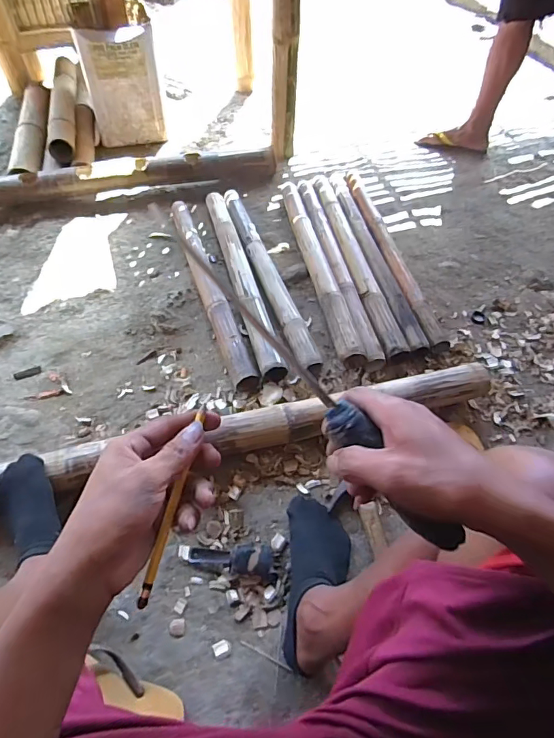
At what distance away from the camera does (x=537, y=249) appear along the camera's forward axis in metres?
1.222

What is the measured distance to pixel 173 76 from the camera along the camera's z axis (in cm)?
171.8

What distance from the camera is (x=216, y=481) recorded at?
2.717ft

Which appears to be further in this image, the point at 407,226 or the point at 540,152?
the point at 540,152

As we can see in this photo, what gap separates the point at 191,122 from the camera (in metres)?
1.541

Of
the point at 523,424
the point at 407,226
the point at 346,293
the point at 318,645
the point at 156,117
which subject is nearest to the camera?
the point at 318,645

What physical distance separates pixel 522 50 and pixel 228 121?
3.114 feet

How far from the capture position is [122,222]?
1.253 m

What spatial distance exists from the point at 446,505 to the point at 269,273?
851 mm

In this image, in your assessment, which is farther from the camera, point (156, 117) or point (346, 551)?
point (156, 117)

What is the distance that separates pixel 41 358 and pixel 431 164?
129.7 centimetres

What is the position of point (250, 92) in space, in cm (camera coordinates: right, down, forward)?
(-10.2, -108.5, 164.3)

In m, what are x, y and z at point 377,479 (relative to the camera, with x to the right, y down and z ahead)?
(0.063, 0.067, 0.291)

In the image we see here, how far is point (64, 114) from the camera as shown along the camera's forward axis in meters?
1.380

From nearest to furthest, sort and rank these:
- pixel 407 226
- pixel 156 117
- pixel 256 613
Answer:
pixel 256 613 < pixel 407 226 < pixel 156 117

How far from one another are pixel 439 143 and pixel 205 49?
1.209 metres

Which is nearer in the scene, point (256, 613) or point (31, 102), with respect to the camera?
point (256, 613)

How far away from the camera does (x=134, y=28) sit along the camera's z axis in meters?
1.191

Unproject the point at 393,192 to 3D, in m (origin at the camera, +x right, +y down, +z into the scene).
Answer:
(0.354, -0.545, 1.322)

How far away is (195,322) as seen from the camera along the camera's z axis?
3.377ft

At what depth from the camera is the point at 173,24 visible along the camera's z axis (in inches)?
84.70

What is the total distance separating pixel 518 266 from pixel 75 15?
5.177ft

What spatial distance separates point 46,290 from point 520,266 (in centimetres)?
123.0
